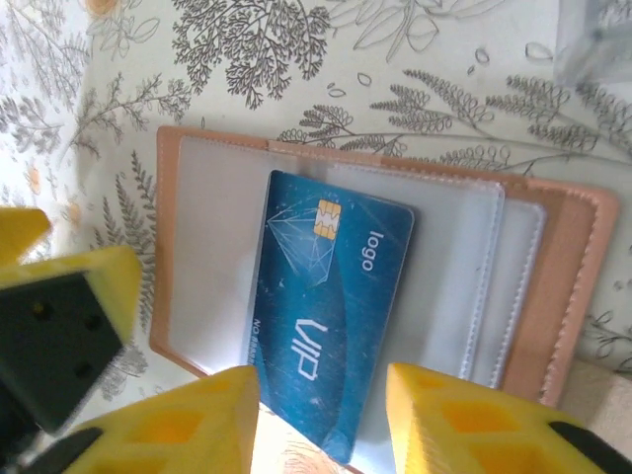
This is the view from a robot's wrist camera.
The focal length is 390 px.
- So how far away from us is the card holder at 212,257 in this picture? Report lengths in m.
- The camera is 0.166 metres from the card holder at 212,257.
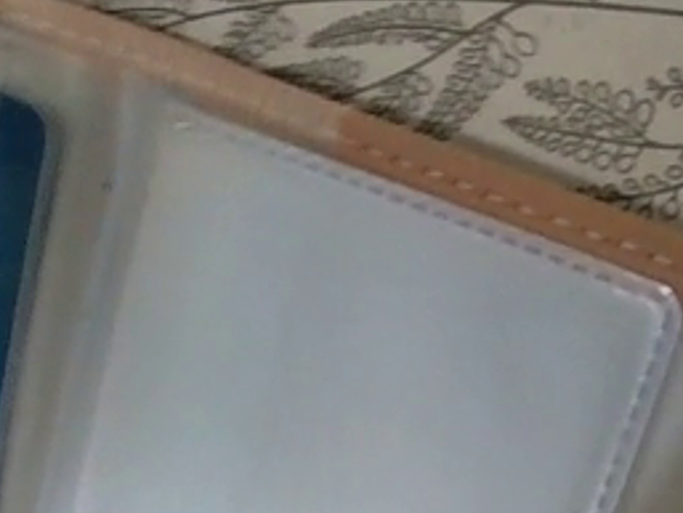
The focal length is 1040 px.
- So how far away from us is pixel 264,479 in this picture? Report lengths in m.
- The camera is 0.112 metres from pixel 264,479.
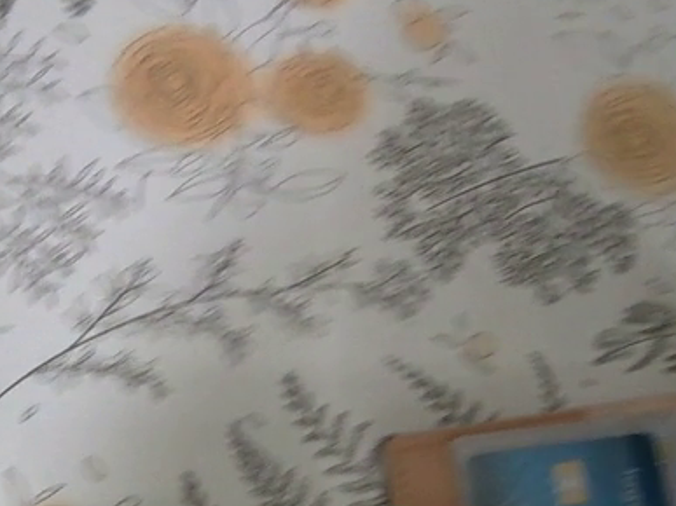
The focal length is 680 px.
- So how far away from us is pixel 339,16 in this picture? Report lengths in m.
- The camera is 0.224 metres from pixel 339,16.
